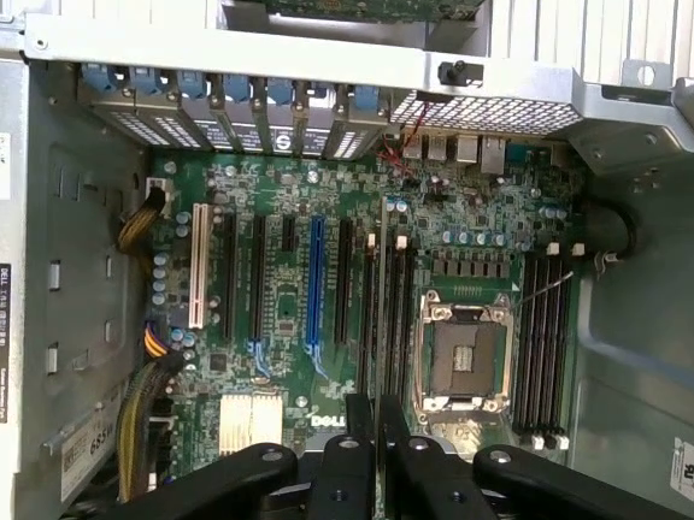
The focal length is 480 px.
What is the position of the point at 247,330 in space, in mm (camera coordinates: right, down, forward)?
(-72, 51, 344)

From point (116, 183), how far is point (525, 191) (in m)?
0.288

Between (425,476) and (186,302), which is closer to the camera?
(425,476)

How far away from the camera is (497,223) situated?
363 millimetres

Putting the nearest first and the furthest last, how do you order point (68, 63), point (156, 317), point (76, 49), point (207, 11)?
point (76, 49) < point (68, 63) < point (156, 317) < point (207, 11)

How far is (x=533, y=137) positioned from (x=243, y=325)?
0.242 m

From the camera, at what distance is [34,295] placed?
0.634ft

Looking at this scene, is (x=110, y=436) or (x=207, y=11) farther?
(x=207, y=11)

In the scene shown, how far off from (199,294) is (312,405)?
0.383 ft

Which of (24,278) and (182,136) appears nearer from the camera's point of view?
(24,278)

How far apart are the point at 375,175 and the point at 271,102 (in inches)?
5.21

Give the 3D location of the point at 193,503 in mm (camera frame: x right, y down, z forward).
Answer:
(-27, 43, 82)

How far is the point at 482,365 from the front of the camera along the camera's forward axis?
0.364m

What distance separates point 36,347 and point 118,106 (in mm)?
116

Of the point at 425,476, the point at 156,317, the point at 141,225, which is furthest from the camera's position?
the point at 156,317

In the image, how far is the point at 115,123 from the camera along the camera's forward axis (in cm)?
25.8

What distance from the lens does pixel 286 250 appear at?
13.21 inches

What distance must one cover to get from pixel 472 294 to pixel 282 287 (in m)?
0.144

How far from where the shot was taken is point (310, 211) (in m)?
0.346

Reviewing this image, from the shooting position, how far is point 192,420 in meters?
0.341

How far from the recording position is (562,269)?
1.201 feet

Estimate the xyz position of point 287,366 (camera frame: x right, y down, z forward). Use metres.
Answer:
(-0.044, 0.079, 0.348)

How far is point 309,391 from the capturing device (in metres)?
0.350
